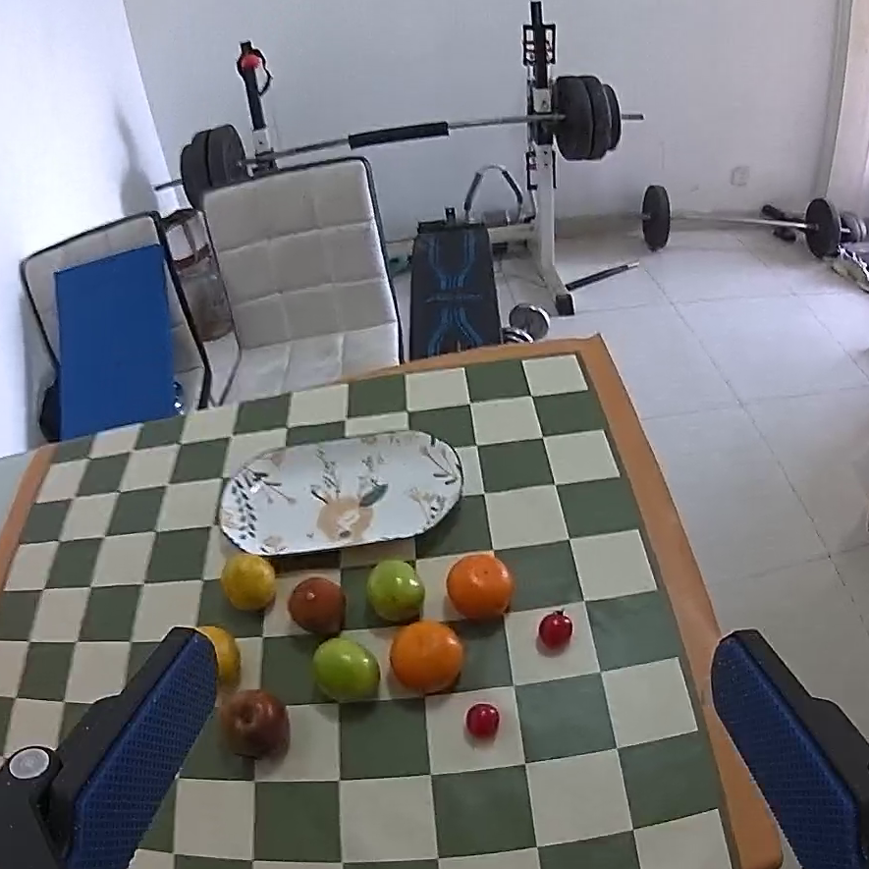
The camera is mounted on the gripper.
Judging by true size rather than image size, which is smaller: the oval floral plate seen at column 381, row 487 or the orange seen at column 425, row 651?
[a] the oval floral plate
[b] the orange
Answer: b
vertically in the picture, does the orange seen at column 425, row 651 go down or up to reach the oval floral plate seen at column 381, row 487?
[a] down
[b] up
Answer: b
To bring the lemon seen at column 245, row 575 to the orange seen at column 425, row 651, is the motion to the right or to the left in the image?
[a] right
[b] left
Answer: a
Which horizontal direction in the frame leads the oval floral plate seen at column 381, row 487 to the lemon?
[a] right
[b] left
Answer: b
